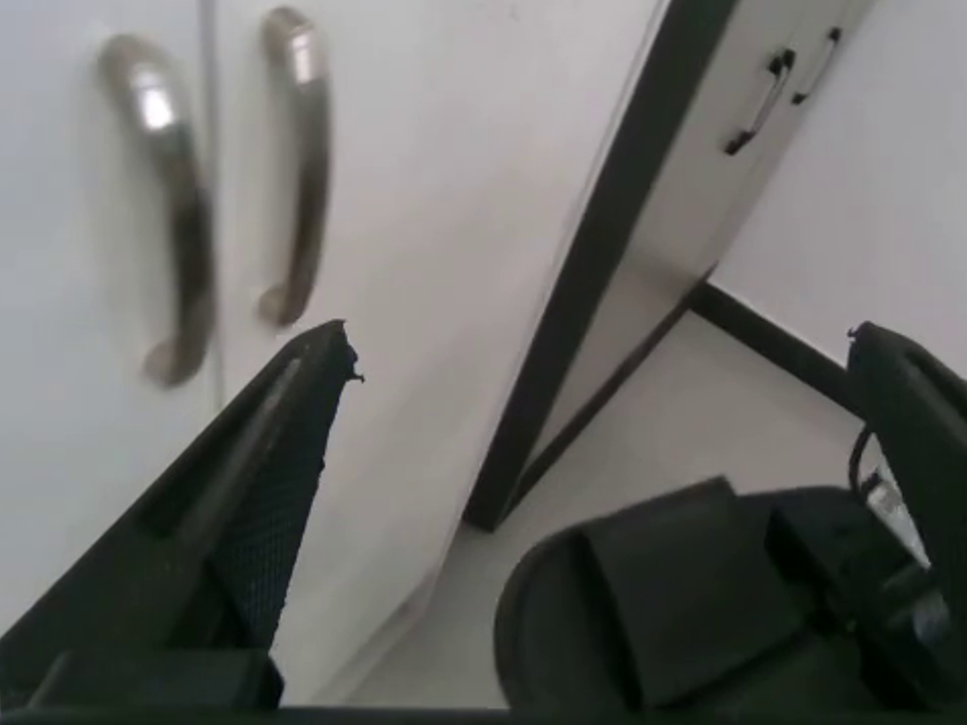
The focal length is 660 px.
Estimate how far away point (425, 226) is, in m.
0.314
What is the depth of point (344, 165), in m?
0.242
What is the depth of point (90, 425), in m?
0.185
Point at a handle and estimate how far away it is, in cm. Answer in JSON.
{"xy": [139, 74], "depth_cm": 16.1}
